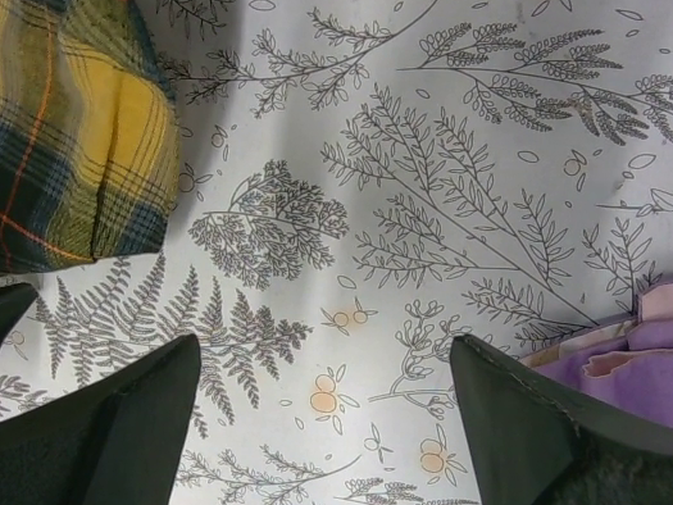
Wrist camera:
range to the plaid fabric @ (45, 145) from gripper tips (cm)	15.8
